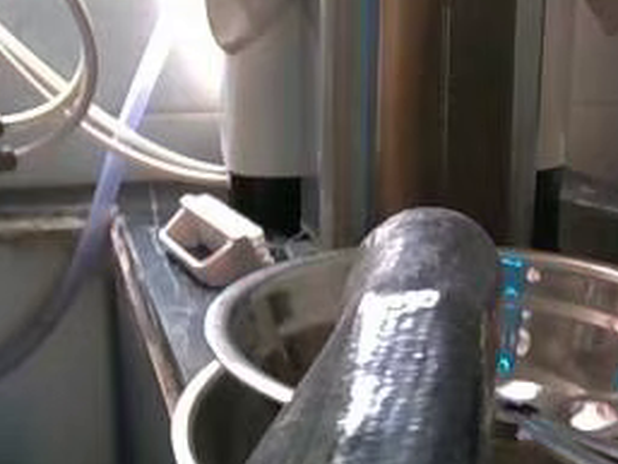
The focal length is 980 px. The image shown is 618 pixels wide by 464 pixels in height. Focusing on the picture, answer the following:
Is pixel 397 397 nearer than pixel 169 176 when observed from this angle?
Yes

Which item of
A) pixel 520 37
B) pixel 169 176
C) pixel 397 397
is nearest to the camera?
pixel 397 397

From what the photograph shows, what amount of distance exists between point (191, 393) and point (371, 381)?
16.8 cm

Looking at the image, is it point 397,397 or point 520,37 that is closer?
point 397,397

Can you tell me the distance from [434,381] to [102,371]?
57.0 cm

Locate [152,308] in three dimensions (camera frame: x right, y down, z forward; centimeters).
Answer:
(-6.6, 3.3, 42.9)

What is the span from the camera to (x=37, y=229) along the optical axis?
0.590 m

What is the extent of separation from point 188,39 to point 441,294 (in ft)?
1.919

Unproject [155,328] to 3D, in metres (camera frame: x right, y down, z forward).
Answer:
(-0.062, 0.040, 0.414)

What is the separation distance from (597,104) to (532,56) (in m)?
0.303

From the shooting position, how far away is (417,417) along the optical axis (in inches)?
2.45

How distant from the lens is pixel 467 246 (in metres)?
0.086

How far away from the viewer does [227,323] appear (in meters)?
0.247

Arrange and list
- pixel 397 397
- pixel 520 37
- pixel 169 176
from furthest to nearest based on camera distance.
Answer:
1. pixel 169 176
2. pixel 520 37
3. pixel 397 397

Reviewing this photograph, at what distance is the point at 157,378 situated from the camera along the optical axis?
379mm

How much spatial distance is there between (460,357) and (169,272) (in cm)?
41.0

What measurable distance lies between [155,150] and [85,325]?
0.374ft

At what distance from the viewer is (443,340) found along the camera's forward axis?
70 millimetres

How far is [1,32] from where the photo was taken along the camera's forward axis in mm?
556

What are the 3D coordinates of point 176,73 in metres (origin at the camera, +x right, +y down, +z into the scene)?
(-0.083, -0.100, 0.642)

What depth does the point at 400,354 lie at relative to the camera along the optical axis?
6.8 cm

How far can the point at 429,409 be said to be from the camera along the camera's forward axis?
0.206 feet
